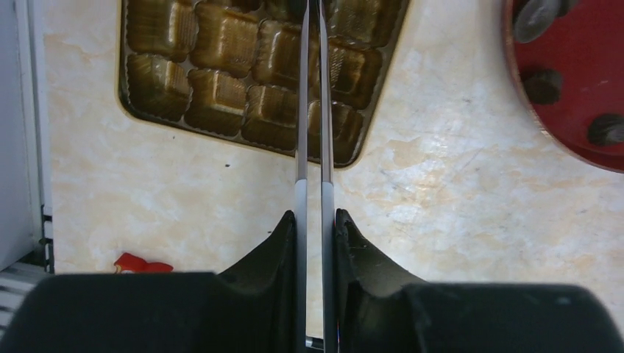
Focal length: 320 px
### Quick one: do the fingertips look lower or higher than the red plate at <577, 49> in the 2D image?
lower

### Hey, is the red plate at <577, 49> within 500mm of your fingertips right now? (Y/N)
Y

